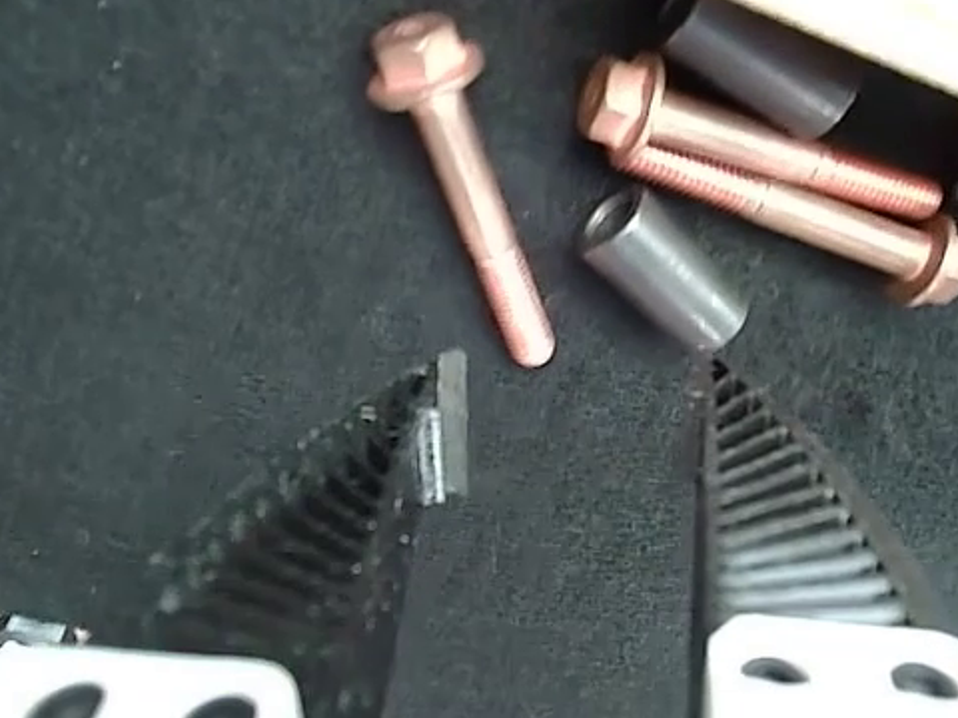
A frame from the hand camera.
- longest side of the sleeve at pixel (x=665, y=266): 37mm
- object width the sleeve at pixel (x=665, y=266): 16mm
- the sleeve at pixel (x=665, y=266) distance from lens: 168mm
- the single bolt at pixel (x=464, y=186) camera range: 162mm
